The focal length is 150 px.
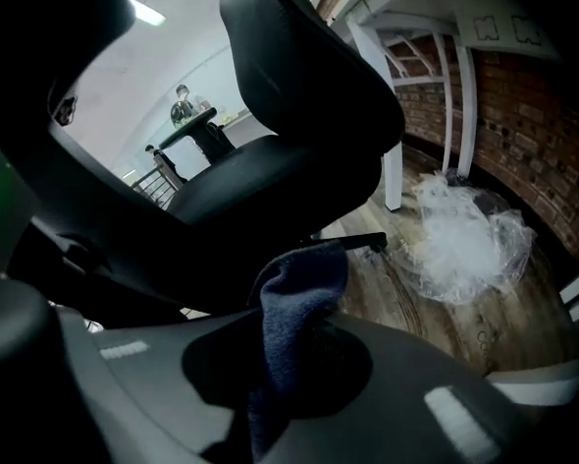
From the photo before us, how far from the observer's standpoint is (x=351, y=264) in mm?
521

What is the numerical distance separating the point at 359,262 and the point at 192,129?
752mm

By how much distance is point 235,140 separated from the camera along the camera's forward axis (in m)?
2.692

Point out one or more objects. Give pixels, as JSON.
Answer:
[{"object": "cloth", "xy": [294, 286]}]

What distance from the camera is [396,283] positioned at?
1.355 ft

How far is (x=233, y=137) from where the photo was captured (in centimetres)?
264.6

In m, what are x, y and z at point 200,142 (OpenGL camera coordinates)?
(-0.303, 0.312, -0.414)

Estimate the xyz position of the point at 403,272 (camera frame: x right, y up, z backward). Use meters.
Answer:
(0.389, -0.137, -0.424)

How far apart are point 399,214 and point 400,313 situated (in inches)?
16.57

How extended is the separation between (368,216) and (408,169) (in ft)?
1.761

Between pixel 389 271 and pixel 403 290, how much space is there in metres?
0.080

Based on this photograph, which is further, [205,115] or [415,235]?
[415,235]

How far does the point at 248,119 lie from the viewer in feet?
8.041

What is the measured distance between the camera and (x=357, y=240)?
0.433 m

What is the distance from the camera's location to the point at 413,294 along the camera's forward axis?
369 millimetres

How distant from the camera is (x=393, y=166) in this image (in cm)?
48.1
